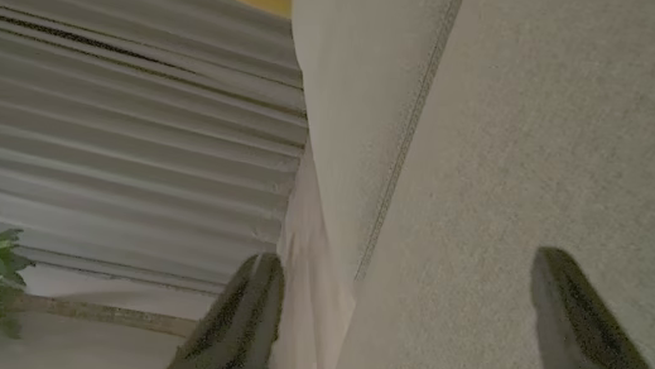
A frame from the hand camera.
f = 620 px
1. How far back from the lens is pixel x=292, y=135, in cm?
391.0
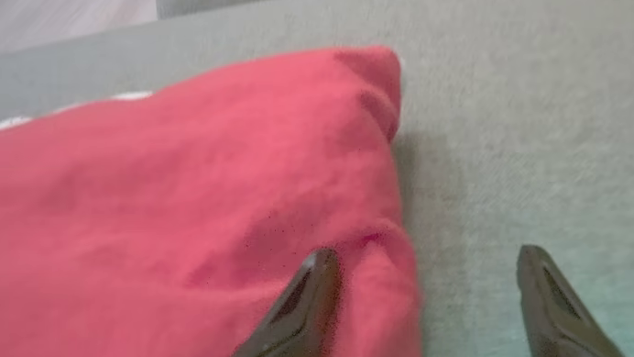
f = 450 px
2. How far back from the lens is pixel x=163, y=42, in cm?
28.7
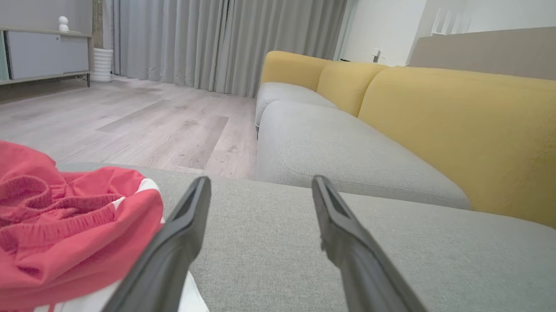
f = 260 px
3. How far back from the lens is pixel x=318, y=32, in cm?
348.9
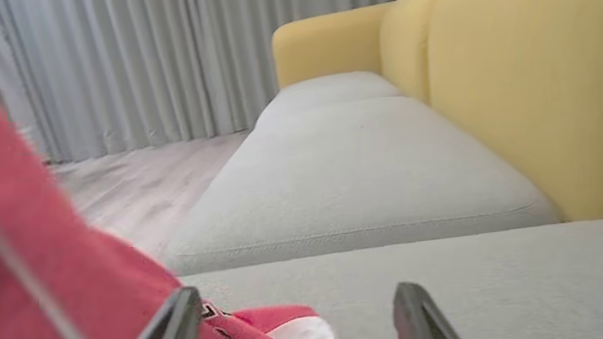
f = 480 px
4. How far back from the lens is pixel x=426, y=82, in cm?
168.6
